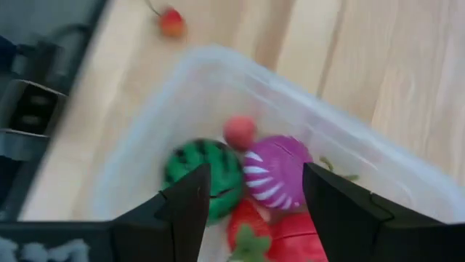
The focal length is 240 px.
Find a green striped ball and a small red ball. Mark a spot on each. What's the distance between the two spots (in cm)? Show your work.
Green striped ball: pixel (224, 173), depth ≈ 14.9 cm
Small red ball: pixel (238, 131), depth ≈ 18.0 cm
Difference across the image ≈ 2.8 cm
Depth difference = 18.0 − 14.9 = 3.1 cm
Distance = √(difference across the image² + depth difference²) = √(2.8² + 3.1²) = 4.2 cm
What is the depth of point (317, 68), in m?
0.208
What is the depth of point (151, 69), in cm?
22.2
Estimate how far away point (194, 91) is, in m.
0.215
